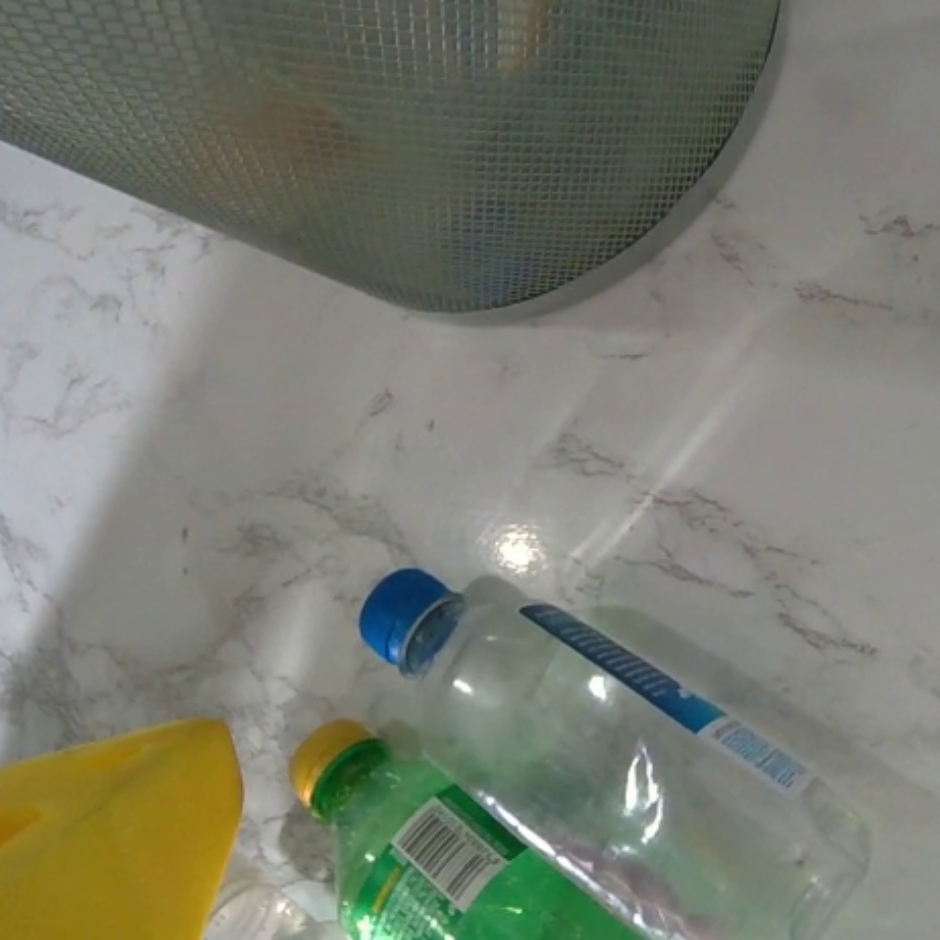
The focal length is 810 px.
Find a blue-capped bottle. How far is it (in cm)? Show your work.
Position in the image: (690, 822)
Endpoints: (539, 851), (658, 671)
Span in the image = sqrt((658 - 539)**2 + (851 - 671)**2) = 216 px
Real span ~ 5.6 cm
Depth = focal length * real span / span in the image = 810 * 5.6 / 216 = 21.0 cm
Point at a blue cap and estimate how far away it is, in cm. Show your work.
Position in the image: (410, 592)
Endpoints: (371, 645), (426, 573)
Span in the image = sqrt((426 - 371)**2 + (645 - 573)**2) = 91 px
Real span ~ 2.8 cm
Depth = focal length * real span / span in the image = 810 * 2.8 / 91 = 24.9 cm
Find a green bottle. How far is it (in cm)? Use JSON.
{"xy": [427, 867], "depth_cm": 21.8}
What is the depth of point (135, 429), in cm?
37.9
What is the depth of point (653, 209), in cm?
25.9
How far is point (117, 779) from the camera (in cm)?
7.4
